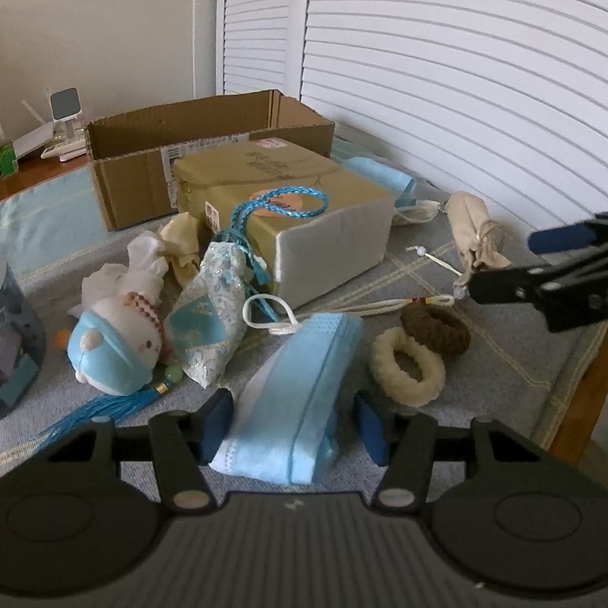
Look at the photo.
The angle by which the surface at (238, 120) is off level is 88 deg.
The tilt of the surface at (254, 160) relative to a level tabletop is 3 deg.
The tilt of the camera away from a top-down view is 44 deg.
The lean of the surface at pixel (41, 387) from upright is 90 deg.
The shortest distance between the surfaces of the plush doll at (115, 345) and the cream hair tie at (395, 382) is 10 centimetres.
